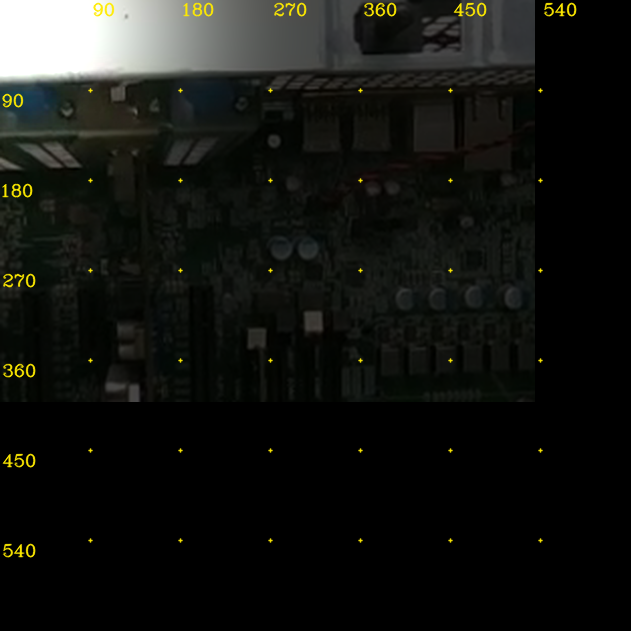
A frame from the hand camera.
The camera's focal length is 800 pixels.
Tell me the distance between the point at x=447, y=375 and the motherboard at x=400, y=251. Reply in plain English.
Around 5.0 cm, point to point.
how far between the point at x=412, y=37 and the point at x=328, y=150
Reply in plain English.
I'd say 13.6 cm.
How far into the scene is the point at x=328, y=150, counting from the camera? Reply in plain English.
29.2 cm from the camera.
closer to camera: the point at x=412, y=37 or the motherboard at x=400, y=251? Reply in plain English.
That's the point at x=412, y=37.
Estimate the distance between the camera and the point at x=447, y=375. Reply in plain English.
Depth: 30.9 cm.
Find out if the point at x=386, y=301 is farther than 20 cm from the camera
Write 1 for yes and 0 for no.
1
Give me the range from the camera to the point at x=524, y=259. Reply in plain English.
Roughly 31.6 cm.
